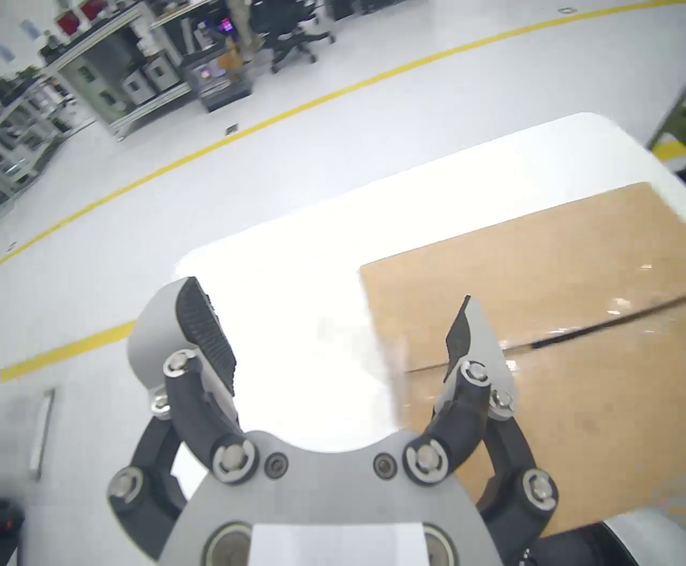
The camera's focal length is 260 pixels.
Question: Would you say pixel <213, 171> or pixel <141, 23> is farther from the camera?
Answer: Probably pixel <141, 23>.

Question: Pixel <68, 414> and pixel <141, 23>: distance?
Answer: Somewhere around 3.5 m.

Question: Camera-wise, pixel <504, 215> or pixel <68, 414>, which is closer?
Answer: That's pixel <504, 215>.

